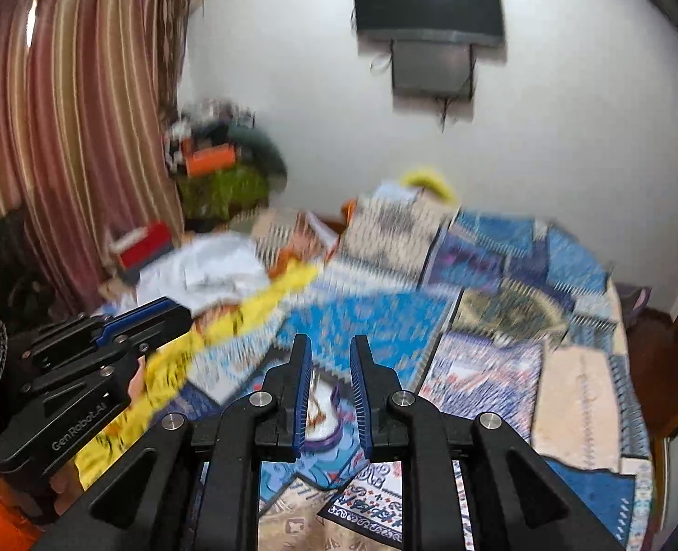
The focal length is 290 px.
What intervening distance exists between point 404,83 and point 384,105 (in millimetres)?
191

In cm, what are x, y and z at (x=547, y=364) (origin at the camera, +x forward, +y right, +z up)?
(30.7, 29.2, -12.4)

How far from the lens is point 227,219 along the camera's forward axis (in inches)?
59.81

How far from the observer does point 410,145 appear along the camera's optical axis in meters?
1.36

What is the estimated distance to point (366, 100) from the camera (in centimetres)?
131.0

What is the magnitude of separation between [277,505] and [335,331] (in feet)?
0.85

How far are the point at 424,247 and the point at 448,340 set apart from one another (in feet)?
1.08

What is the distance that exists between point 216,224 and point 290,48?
1163mm

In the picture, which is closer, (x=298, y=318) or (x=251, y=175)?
(x=298, y=318)

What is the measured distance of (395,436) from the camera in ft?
0.23

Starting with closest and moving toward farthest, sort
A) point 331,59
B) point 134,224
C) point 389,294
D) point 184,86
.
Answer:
point 389,294 → point 331,59 → point 134,224 → point 184,86

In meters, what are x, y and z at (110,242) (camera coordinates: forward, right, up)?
(1.319, -1.377, 0.202)

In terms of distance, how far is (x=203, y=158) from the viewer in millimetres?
1323

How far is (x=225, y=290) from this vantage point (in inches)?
29.99

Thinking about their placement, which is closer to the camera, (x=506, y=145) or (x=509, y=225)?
(x=509, y=225)

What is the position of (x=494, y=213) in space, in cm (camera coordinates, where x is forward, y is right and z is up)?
(135.8, 84.6, 32.9)

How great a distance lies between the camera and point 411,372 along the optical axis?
1.189ft

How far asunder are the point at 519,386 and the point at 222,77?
86.58 inches

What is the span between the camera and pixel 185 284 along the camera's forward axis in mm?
746

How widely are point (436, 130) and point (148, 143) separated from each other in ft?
5.53

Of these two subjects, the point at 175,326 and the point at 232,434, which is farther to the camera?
the point at 175,326

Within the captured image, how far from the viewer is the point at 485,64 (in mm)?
952

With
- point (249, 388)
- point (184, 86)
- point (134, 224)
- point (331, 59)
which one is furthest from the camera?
point (184, 86)
